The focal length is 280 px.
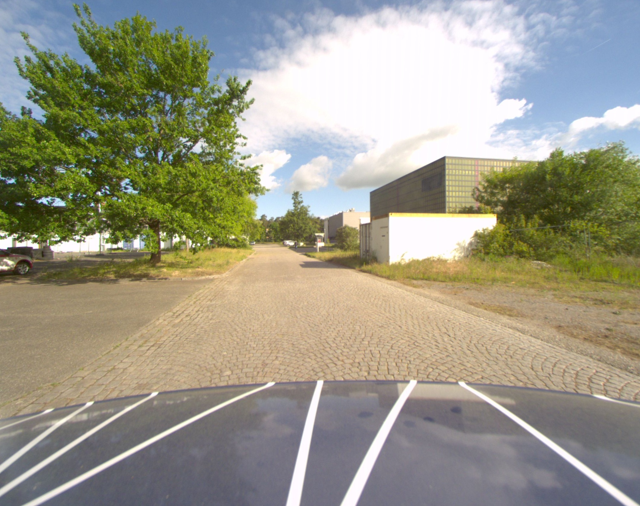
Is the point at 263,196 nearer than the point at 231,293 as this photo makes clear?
No

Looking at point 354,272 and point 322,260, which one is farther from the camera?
point 322,260

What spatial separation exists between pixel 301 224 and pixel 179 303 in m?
58.4

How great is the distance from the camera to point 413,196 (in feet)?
119

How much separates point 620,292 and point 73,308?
48.6ft

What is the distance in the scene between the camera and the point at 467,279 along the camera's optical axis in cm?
999

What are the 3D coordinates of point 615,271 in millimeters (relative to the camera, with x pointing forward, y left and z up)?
(10279, -10971, -665)

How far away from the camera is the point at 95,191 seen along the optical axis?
1032 centimetres

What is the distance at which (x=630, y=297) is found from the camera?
23.9ft

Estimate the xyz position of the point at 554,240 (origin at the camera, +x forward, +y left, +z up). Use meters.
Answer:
(13.65, -11.61, 0.63)

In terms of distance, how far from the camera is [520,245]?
42.5 ft

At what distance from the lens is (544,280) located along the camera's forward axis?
10068mm

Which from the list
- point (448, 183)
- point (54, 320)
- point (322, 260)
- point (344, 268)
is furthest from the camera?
point (448, 183)

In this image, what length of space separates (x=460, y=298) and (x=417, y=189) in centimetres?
3079

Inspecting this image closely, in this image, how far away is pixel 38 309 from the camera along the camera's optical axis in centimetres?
690

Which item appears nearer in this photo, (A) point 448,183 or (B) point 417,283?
(B) point 417,283

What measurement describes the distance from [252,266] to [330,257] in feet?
19.4

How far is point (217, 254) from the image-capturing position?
22.2 meters

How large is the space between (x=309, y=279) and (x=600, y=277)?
34.0 ft

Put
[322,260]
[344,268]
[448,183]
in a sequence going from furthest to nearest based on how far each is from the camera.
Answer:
[448,183] → [322,260] → [344,268]

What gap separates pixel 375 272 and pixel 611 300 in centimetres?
741

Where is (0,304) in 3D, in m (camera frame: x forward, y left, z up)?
(7.43, 8.55, -1.37)

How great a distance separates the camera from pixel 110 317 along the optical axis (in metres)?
6.22
